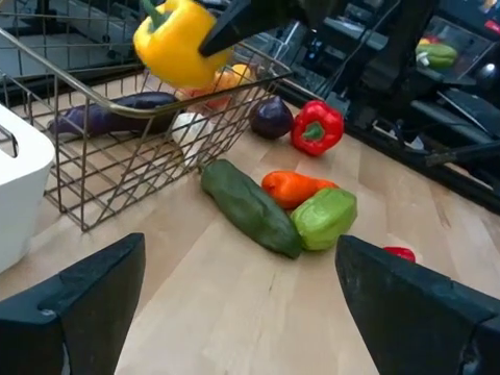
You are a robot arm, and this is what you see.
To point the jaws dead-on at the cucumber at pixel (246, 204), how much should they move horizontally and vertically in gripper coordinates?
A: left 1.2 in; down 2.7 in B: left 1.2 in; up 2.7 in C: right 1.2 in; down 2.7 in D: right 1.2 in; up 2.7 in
C

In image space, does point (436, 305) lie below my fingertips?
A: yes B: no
A

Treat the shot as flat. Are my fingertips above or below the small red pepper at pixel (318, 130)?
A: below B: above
A

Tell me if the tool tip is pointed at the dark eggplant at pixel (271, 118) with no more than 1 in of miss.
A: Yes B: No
B

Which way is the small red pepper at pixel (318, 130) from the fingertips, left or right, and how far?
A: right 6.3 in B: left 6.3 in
A

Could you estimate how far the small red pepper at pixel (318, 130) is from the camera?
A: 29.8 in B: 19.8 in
B

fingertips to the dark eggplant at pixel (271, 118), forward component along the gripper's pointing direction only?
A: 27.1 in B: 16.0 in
B

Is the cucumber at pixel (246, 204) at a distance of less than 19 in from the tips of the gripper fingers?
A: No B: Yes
B

